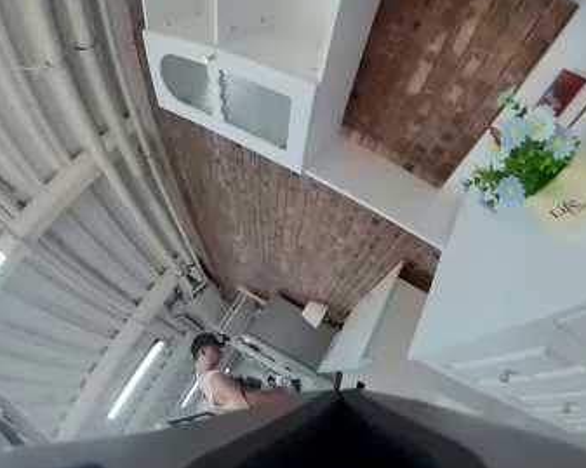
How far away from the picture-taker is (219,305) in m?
4.250

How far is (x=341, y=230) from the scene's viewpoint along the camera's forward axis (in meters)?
1.482

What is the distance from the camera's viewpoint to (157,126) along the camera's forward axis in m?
1.808

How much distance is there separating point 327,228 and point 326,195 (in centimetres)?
25.4

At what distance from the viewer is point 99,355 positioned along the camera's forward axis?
8.790ft

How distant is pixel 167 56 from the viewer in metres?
0.764

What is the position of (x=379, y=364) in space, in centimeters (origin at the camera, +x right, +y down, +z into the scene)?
(37.7, 58.4, 104.1)

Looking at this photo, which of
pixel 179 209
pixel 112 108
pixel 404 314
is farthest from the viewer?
pixel 179 209

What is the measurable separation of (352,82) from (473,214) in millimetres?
553

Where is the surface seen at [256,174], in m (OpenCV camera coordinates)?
(-0.217, -0.347, 1.554)

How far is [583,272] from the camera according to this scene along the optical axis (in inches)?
7.81

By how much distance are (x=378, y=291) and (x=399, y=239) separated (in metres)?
0.416

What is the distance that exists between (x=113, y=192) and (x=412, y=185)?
7.636 feet

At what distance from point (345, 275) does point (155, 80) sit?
5.105 feet

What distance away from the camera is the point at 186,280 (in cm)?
320.5

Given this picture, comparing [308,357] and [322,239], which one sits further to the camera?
[308,357]

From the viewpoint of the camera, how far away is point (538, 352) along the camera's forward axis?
282mm

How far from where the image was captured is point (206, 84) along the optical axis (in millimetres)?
774

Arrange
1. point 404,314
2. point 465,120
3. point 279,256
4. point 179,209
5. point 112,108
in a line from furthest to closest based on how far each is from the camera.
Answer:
point 179,209 → point 279,256 → point 112,108 → point 404,314 → point 465,120

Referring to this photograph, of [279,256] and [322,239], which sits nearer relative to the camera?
[322,239]

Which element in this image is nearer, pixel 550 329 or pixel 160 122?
pixel 550 329

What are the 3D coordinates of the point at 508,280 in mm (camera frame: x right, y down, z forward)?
(359, 74, 346)

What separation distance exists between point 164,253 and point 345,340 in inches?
76.17
